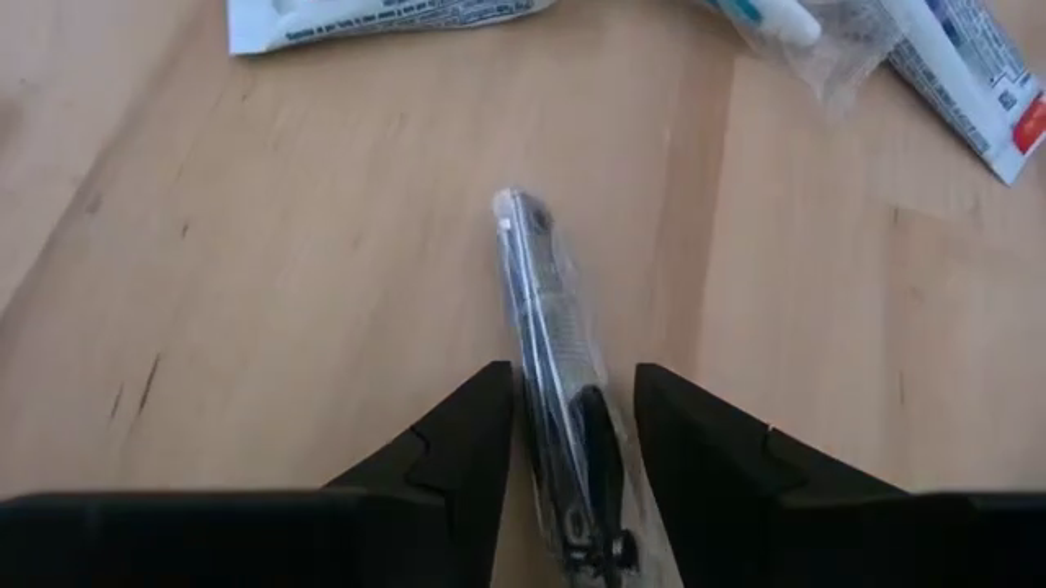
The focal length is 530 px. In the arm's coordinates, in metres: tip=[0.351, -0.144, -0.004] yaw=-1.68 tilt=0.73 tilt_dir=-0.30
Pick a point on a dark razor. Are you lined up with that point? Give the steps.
Dark razor: pixel (553, 368)
Going straight down, the gripper lands at: (576, 390)
Offset right in the image: about -0.006 m
Offset up in the image: about 0.003 m
Image right, in the arm's axes = (cos(yaw), sin(yaw)) = (cos(-1.68), sin(-1.68)) = (-0.109, -0.994)
Image up, in the arm's axes = (-sin(yaw), cos(yaw)) = (0.994, -0.109)
Move = offset right * image right + offset up * image up = -0.006 * (-0.109, -0.994) + 0.003 * (0.994, -0.109) = (0.004, 0.006) m
Target = tip + move = (0.351, -0.144) + (0.004, 0.006) = (0.355, -0.138) m
Distance to move = sqrt(0.004^2 + 0.006^2) = 0.007 m
Lined up (within 0.02 m)? 0.007 < 0.02, so yes
